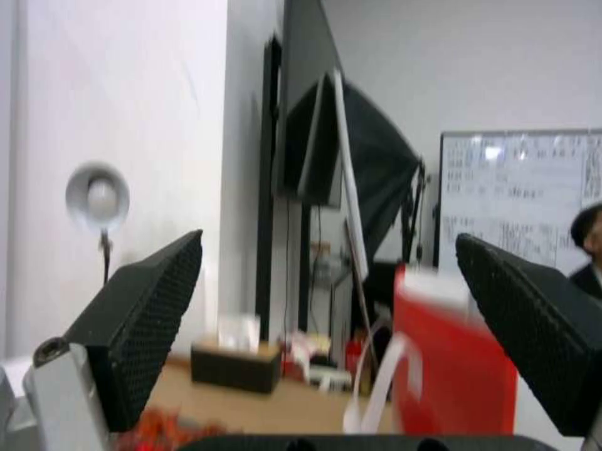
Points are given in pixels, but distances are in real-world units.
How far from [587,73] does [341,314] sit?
227.0cm

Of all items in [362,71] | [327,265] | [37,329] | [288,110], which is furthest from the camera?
[362,71]

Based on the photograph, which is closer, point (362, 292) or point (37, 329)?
point (37, 329)

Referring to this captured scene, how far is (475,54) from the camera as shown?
8.026 ft

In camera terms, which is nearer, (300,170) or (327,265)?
(300,170)

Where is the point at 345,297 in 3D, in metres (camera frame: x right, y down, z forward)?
(0.367, 0.460, 2.548)

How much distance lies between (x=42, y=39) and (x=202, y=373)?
107.6 cm

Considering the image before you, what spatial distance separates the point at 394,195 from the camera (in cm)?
138.3

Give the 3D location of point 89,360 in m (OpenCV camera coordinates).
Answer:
(-0.050, 0.024, 0.071)

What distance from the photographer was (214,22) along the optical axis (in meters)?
0.915

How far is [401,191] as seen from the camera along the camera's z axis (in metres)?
1.400

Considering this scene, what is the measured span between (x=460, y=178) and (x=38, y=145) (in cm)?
253.5

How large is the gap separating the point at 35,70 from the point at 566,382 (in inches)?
59.72

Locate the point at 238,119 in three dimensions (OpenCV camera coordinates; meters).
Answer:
(-0.207, -0.258, 0.990)

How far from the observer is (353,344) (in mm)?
2648

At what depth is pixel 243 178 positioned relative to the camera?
1.036m

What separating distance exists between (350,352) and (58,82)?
7.746 ft

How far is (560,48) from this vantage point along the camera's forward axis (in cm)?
227.7

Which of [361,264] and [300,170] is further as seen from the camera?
[361,264]

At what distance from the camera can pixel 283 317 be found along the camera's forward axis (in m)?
1.353

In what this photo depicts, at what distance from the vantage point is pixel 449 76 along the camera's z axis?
2.501 metres

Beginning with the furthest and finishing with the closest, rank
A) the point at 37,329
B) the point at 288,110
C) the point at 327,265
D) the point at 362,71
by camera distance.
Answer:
the point at 362,71 > the point at 327,265 > the point at 37,329 > the point at 288,110

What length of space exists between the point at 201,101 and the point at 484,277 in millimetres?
950
